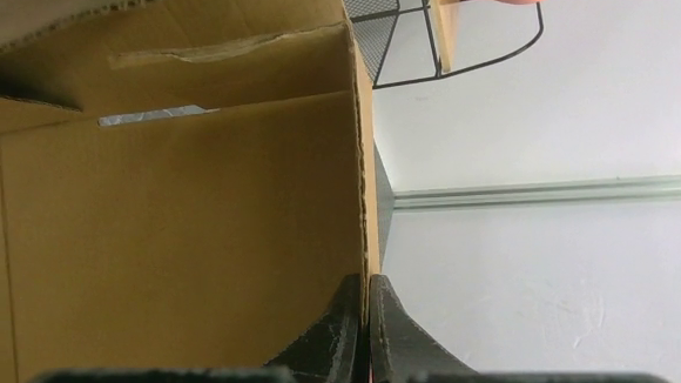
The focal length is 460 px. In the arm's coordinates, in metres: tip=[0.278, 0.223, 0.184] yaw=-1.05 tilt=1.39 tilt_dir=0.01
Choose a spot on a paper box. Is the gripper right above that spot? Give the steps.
Paper box: at (186, 241)
Where the gripper would land: (54, 287)
Offset right in the image ≈ 0.010 m
Offset up in the image ≈ 0.018 m
Image right, in the arm's axes = (cos(yaw), sin(yaw)) = (cos(-1.05), sin(-1.05)) = (0.498, -0.867)
Image up, in the arm's axes = (-sin(yaw), cos(yaw)) = (0.867, 0.498)
Move = offset right · image right + offset up · image up = 0.010 · (0.498, -0.867) + 0.018 · (0.867, 0.498) = (0.021, 0.000) m
Goal = tip + move = (0.278, 0.223) + (0.021, 0.000) = (0.299, 0.223) m
Distance to move = √(0.021² + 0.000²) = 0.021 m
Lined up (within 0.02 m)? 0.021 ≥ 0.02, so no
